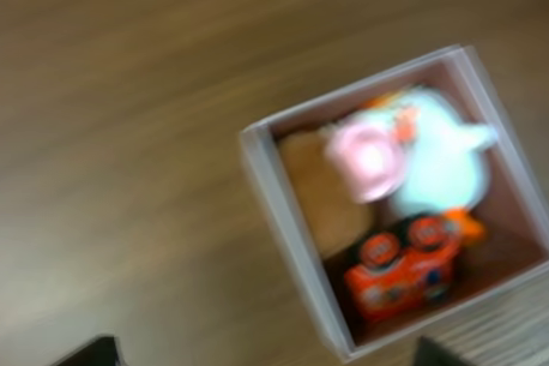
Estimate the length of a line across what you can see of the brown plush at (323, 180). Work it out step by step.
Real size: about 10.0 cm
Edge pixels: (303, 132), (350, 244)
Size in the image = sqrt((350 - 303)^2 + (244 - 132)^2) = 121 px
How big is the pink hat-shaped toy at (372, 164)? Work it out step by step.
Real size: about 7.0 cm
Edge pixels: (347, 124), (390, 192)
Size in the image = sqrt((390 - 347)^2 + (192 - 124)^2) = 80 px
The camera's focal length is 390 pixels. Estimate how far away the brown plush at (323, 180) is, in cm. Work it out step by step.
Depth = focal length * real size / size in the image = 390 * 10.0 / 121 = 32.2 cm
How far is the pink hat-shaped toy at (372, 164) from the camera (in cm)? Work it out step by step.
Depth = focal length * real size / size in the image = 390 * 7.0 / 80 = 34.1 cm
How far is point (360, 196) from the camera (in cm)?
32.8
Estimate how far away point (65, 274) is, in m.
0.371
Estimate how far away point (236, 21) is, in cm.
41.1
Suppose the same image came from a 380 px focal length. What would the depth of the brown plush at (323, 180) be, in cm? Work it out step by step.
Depth = focal length * real size / size in the image = 380 * 10.0 / 121 = 31.4 cm
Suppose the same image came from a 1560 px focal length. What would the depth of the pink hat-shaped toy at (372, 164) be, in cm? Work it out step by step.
Depth = focal length * real size / size in the image = 1560 * 7.0 / 80 = 136.5 cm
